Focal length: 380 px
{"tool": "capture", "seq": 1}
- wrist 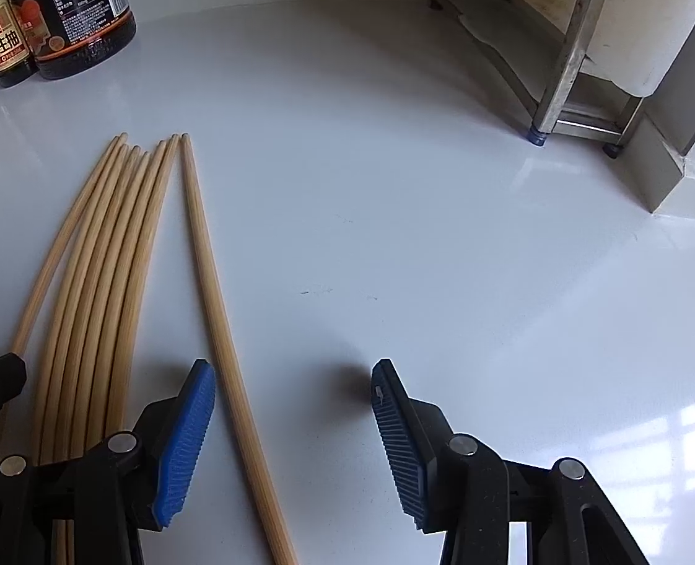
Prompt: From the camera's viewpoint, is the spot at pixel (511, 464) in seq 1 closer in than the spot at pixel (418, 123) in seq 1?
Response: Yes.

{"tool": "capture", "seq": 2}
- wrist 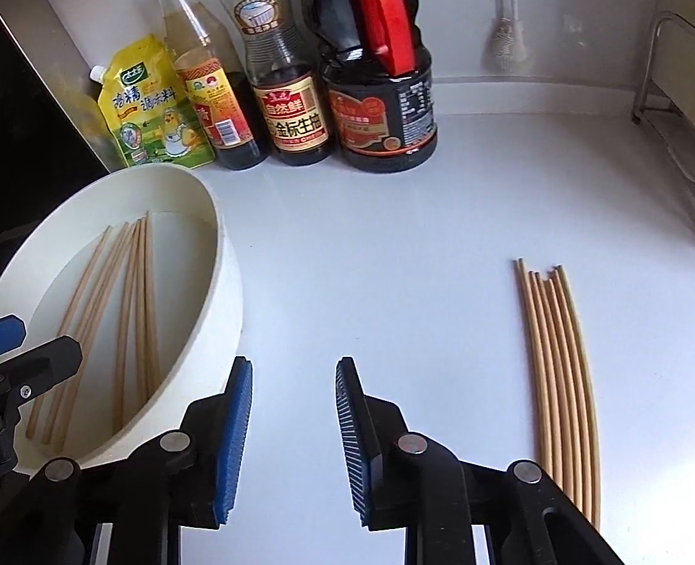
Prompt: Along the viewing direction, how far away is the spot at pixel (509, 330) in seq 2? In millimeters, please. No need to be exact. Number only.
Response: 252

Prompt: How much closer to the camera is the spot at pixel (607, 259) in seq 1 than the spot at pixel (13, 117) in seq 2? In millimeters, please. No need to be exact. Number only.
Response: 126

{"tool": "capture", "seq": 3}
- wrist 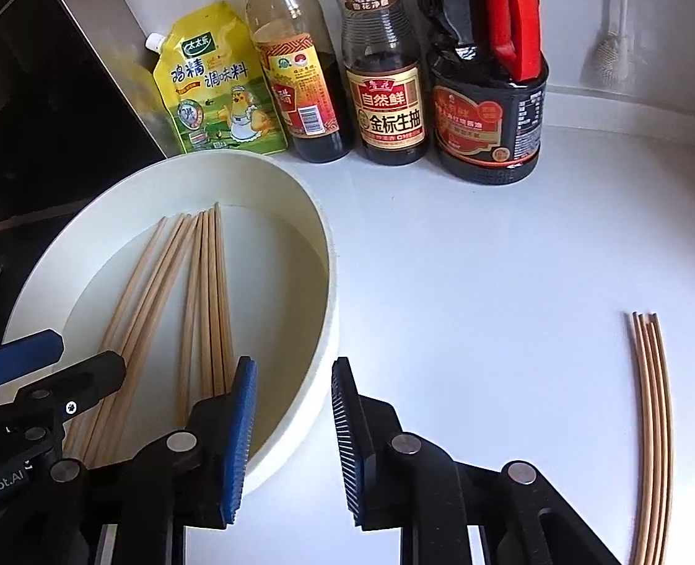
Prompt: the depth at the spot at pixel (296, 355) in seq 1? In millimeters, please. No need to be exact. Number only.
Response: 131

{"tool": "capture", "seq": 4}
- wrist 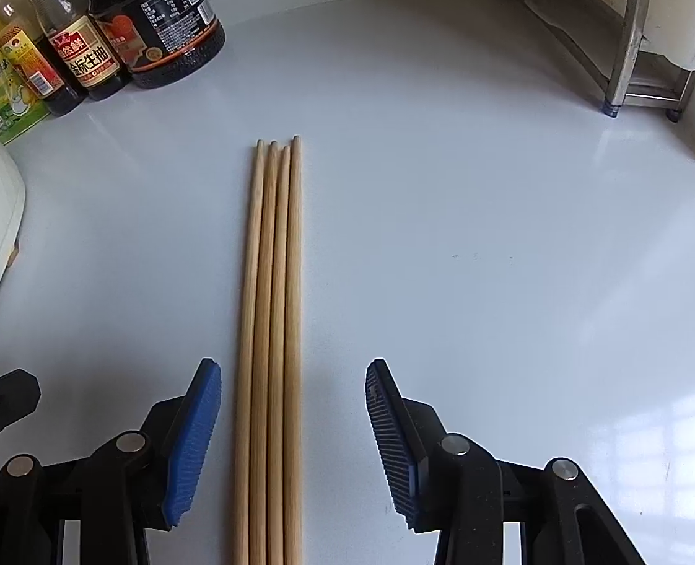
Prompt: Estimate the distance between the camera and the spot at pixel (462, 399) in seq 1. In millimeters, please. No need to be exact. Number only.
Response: 127

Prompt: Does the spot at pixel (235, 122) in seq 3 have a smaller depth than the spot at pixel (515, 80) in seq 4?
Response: No.

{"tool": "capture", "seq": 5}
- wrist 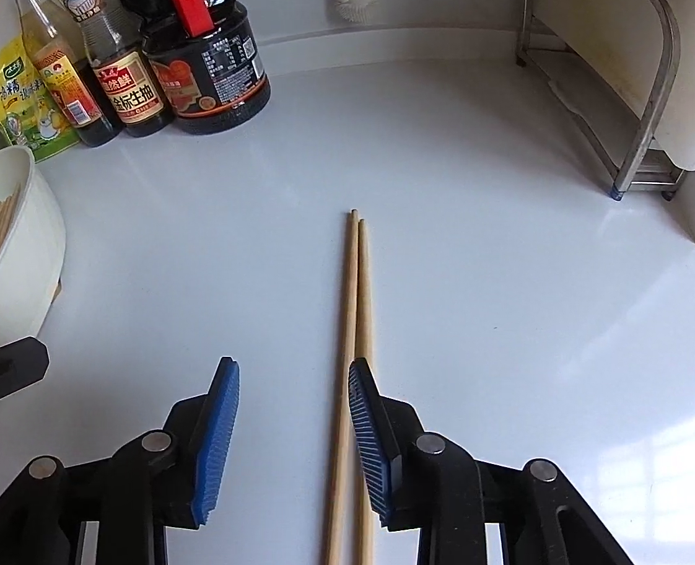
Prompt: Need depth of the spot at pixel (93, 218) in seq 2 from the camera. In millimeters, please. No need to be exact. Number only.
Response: 338

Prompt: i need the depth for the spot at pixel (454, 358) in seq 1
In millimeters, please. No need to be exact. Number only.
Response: 134

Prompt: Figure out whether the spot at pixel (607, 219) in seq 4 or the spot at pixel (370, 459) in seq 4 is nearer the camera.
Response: spot at pixel (370, 459) in seq 4

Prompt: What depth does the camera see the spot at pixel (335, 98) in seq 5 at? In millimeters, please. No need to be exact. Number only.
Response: 337

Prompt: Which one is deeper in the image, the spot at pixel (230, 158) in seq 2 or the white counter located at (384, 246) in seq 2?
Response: spot at pixel (230, 158) in seq 2

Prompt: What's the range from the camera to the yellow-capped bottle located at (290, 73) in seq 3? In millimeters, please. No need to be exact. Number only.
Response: 276

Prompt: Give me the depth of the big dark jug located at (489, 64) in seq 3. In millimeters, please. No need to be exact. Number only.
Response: 228

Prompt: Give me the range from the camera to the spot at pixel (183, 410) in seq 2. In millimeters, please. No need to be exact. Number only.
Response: 202

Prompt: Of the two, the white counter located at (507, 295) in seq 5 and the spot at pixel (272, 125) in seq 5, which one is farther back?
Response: spot at pixel (272, 125) in seq 5

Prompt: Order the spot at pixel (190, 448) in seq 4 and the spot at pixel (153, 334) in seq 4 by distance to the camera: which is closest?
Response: spot at pixel (190, 448) in seq 4

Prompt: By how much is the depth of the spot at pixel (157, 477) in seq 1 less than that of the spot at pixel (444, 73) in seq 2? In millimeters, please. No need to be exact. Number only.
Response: 302

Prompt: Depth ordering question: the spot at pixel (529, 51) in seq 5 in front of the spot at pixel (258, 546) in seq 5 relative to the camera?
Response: No.

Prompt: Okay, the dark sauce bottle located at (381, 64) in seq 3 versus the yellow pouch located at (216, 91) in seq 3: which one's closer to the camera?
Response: dark sauce bottle

